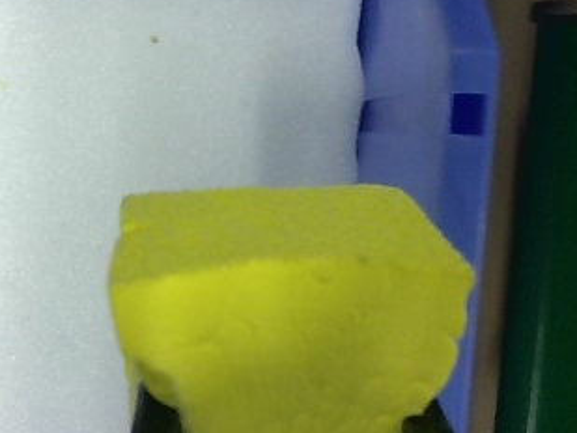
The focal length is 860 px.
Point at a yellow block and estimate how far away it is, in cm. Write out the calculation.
Pixel: (294, 318)
Opposite edges: (135, 377), (447, 377)
Span in pixels = 447 - 135 = 312 px
Physical span ~ 5.1 cm
Distance = focal length * physical span / span in pixels = 860 * 5.1 / 312 = 14.1 cm
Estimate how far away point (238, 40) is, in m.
0.310
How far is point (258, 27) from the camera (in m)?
0.310
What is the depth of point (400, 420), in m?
0.141
